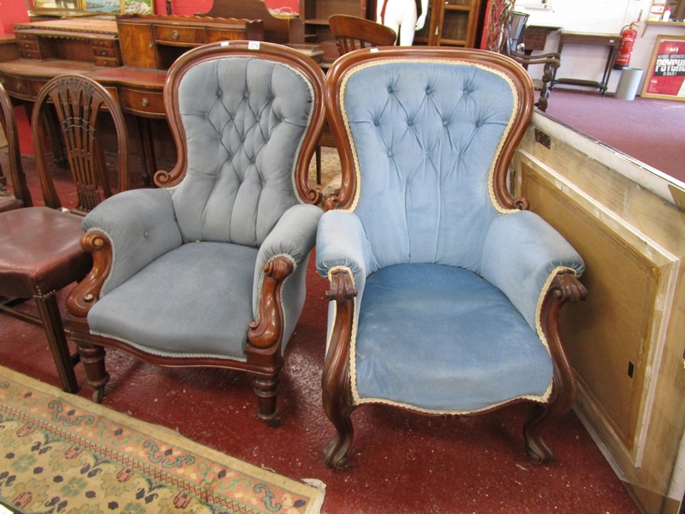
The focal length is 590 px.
**Question:** Depth estimate for the cabriole front leg @ (339,371), please. No need to be exact.
**Answer:** About 5 feet.

**Question:** What is the distance between the camera and the light blue button-back armchair @ (437,247)? No need to be exact.
**Answer:** About 6 feet.

**Question:** I want to know how far the tufted chair back @ (426,153) is from the camera. No need to be exact.
**Answer:** About 6 feet.

**Question:** How far is the spot at pixel (159,220) from me, looking through this camera? No need to be exact.
**Answer:** About 7 feet.

**Question:** In this picture, how far from the camera is the spot at pixel (467,93)? No need to be exact.
**Answer:** About 6 feet.

**Question:** Work out how far the spot at pixel (443,110) is from the camera's viewpoint. No need to be exact.
**Answer:** About 6 feet.

**Question:** Tell me the distance between the camera and the spot at pixel (39,383). No need to be exact.
**Answer:** About 6 feet.

